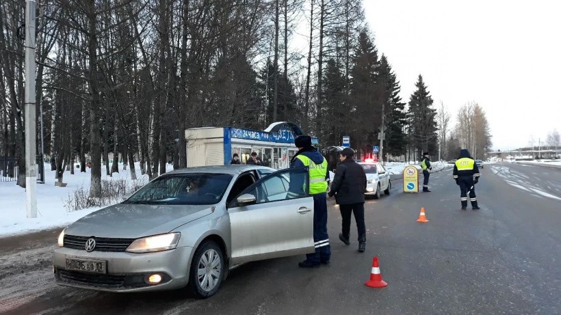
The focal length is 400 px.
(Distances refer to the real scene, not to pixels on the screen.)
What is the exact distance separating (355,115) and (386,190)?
20.8 m

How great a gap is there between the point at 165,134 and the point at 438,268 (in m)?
17.3

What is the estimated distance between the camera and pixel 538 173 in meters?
34.7

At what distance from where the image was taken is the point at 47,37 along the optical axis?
20062mm

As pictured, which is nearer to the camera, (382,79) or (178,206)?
(178,206)

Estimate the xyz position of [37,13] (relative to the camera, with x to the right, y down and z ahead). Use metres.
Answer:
(-9.38, -5.57, 15.57)

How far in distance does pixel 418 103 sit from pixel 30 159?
76841 millimetres

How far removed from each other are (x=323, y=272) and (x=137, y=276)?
8.52 ft

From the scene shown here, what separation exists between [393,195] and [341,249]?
10.4 meters

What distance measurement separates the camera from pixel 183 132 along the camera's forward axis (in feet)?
54.7

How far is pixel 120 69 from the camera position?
18422mm

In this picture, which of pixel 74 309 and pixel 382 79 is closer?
pixel 74 309

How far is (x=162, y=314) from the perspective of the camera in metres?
4.06

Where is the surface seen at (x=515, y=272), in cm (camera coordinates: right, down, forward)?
(318, 156, 547)

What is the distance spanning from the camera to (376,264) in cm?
496

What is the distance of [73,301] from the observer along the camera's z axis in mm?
4504

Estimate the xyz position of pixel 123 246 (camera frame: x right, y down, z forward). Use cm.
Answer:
(-157, 89, 403)

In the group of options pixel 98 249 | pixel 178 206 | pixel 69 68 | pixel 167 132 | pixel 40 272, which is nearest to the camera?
pixel 98 249

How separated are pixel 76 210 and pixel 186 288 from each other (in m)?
8.71

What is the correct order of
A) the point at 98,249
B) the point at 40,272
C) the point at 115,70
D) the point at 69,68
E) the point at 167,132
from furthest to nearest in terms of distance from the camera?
the point at 167,132 > the point at 115,70 > the point at 69,68 > the point at 40,272 > the point at 98,249

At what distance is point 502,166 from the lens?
198 ft

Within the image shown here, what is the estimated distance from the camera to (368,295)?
15.1 ft

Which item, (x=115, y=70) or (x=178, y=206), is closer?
(x=178, y=206)
